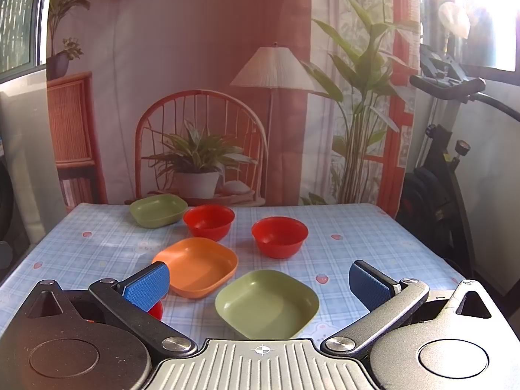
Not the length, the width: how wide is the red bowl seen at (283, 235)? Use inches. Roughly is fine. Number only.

4

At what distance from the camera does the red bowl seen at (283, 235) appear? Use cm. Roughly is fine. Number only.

61

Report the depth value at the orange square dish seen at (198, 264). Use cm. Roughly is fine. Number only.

54

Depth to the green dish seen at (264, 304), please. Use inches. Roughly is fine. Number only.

17

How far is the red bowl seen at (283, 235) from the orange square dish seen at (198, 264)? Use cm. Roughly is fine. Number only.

20

